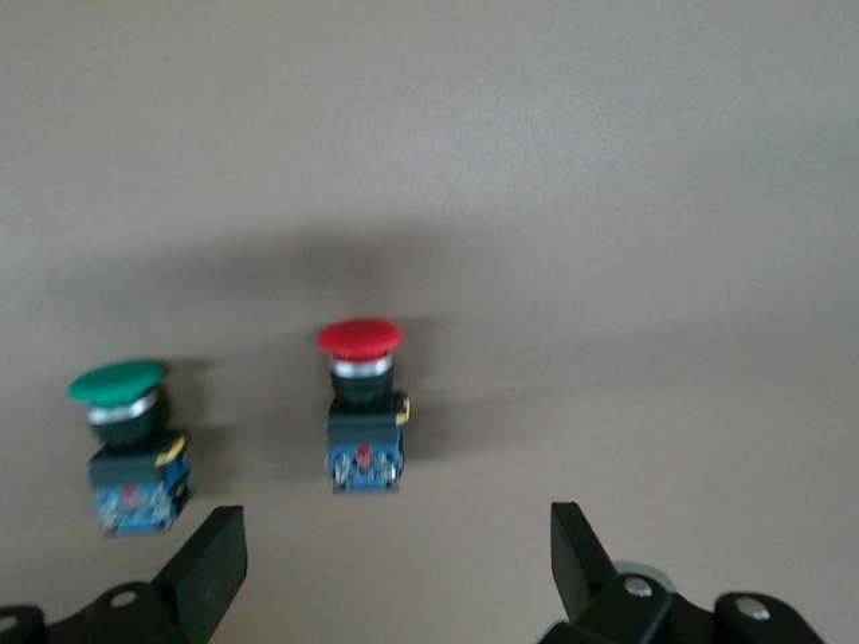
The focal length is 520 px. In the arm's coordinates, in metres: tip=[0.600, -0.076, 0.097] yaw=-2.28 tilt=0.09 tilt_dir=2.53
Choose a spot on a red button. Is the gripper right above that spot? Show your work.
Red button: pixel (361, 404)
Where the gripper would land: (406, 416)
Error right in the image ≈ -0.021 m
Error up in the image ≈ 0.006 m
Image right, in the arm's axes = (cos(yaw), sin(yaw)) = (cos(-2.28), sin(-2.28)) = (-0.651, -0.759)
Image up, in the arm's axes = (-sin(yaw), cos(yaw)) = (0.759, -0.651)
Move = error right · image right + error up · image up = -0.021 · (-0.651, -0.759) + 0.006 · (0.759, -0.651) = (0.018, 0.012) m
Goal = tip + move = (0.600, -0.076) + (0.018, 0.012) = (0.618, -0.064) m
Length of the move = √(0.018² + 0.012²) = 0.022 m
Lined up (within 0.02 m)? 0.022 ≥ 0.02, so no
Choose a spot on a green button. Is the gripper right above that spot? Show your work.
Green button: pixel (128, 438)
Where the gripper would land: (406, 416)
Error right in the image ≈ -0.132 m
Error up in the image ≈ -0.008 m
Image right, in the arm's axes = (cos(yaw), sin(yaw)) = (cos(-2.28), sin(-2.28)) = (-0.651, -0.759)
Image up, in the arm's axes = (-sin(yaw), cos(yaw)) = (0.759, -0.651)
Move = error right · image right + error up · image up = -0.132 · (-0.651, -0.759) + (-0.008) · (0.759, -0.651) = (0.080, 0.105) m
Goal = tip + move = (0.600, -0.076) + (0.080, 0.105) = (0.680, 0.029) m
Length of the move = √(0.080² + 0.105²) = 0.132 m
Lined up (within 0.02 m)? 0.132 ≥ 0.02, so no
